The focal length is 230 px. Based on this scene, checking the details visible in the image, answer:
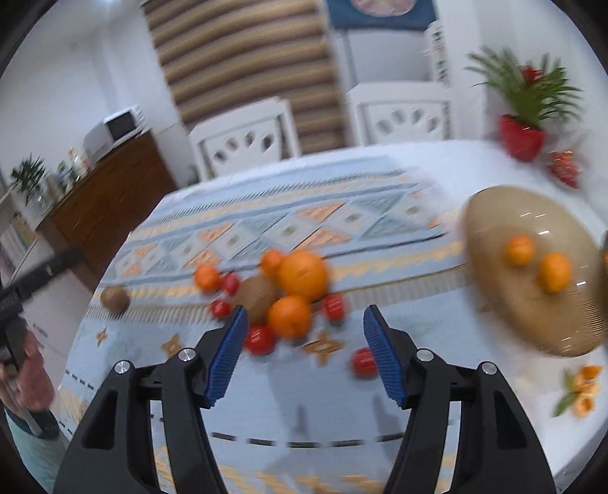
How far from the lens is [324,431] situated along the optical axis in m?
0.16

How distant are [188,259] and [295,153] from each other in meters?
0.50

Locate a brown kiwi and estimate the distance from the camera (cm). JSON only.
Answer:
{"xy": [257, 295], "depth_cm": 24.1}

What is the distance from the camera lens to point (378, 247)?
0.30 meters

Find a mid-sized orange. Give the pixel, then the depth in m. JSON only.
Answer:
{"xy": [290, 315], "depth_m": 0.222}

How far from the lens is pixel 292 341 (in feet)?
0.78

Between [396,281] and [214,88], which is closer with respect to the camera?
[396,281]

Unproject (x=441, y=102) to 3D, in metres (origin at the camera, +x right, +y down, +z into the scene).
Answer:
(0.438, -0.473, 0.543)

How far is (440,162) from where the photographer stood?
45.5cm

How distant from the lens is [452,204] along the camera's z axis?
334 mm

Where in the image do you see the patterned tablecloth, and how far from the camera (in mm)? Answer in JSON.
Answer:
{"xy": [289, 228], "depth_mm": 371}

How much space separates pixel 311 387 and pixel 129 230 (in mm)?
1579

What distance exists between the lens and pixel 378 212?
0.35 meters

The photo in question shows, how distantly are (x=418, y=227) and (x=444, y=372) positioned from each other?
0.28m

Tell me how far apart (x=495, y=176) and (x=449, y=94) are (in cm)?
36.2

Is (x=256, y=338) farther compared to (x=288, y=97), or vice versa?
(x=288, y=97)

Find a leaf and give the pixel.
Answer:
(565,403)

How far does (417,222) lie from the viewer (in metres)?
0.32

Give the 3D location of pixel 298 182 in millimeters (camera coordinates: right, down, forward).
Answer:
(-13, -146, 483)

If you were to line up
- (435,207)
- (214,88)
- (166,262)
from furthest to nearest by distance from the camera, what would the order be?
1. (214,88)
2. (166,262)
3. (435,207)

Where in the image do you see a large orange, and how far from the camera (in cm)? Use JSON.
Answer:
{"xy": [303, 276], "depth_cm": 24.1}

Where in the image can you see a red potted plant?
[523,137]

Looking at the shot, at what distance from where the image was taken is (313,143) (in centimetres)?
173.4
